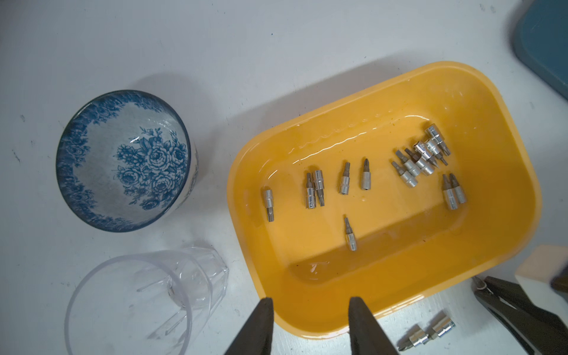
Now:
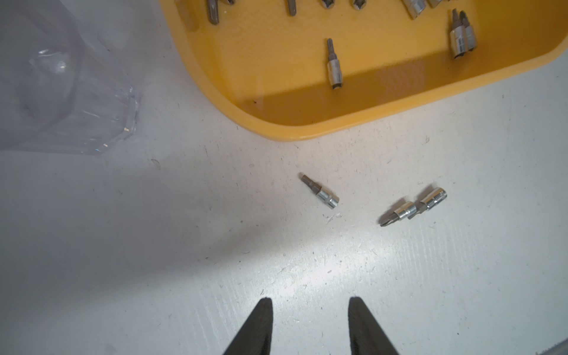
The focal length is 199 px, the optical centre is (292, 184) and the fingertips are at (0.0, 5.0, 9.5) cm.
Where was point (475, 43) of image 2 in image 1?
[464, 199]
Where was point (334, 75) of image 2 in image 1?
[351, 245]
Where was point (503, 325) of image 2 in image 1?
out of view
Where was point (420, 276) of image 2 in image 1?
out of view
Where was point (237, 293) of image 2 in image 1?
out of view
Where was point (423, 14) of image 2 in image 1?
[419, 182]
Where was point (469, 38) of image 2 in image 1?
[459, 196]
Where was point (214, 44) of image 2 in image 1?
[269, 232]
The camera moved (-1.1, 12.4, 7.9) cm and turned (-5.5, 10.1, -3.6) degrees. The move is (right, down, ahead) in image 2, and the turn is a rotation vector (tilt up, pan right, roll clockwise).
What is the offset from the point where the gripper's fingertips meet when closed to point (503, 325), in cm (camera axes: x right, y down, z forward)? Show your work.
Match in image 1: out of view, so can't triangulate
Depth by eye: about 20.5 cm
Right of the camera: about 21.8 cm
Down from the camera: about 13.7 cm
Offset = (right, down, depth) - fingertips = (21.8, 13.7, 20.5) - (0.0, 5.0, 9.5) = (21.8, 8.7, 11.0) cm
Between the fingers? no
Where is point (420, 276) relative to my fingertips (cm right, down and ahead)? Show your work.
Match in image 1: out of view, so can't triangulate
Depth by eye: about 18.7 cm
Right of the camera: about 11.9 cm
Down from the camera: about 8.1 cm
Offset = (right, down, depth) - fingertips = (11.9, 8.1, 18.7) - (0.0, 5.0, 9.5) = (11.9, 3.1, 9.2) cm
Between the fingers? no
